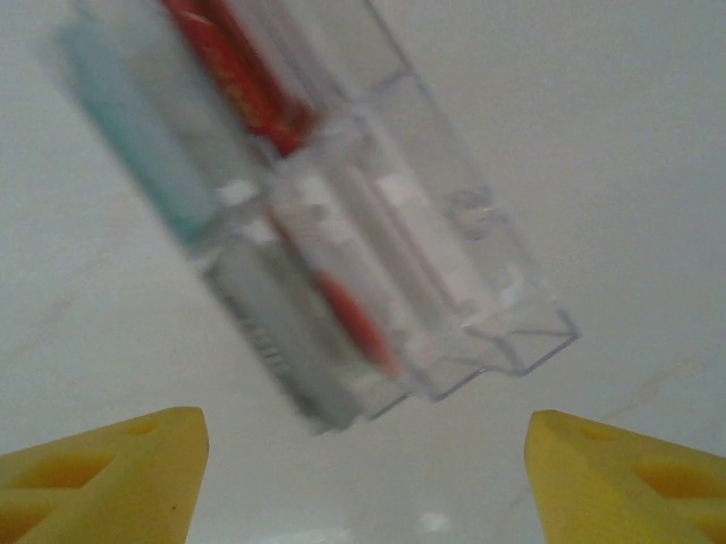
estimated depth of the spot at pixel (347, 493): 23.1 cm
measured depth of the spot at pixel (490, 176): 24.0 cm
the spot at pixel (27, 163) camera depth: 20.6 cm
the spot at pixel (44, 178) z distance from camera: 20.7 cm
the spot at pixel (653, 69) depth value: 25.5 cm
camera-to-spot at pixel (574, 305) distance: 24.9 cm
